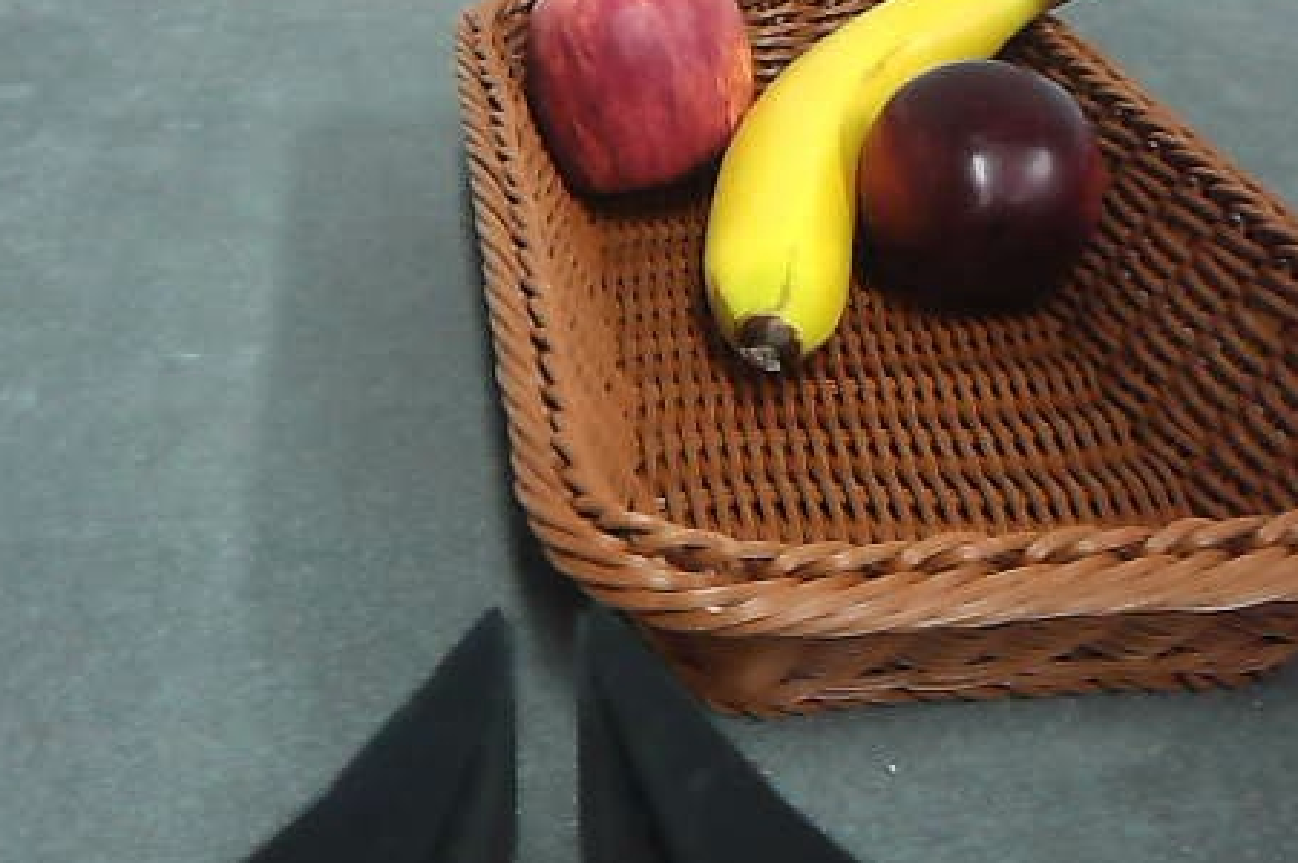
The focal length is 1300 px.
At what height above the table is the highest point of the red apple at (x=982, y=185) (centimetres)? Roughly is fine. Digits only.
7
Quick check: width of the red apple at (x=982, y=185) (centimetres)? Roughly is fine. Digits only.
6
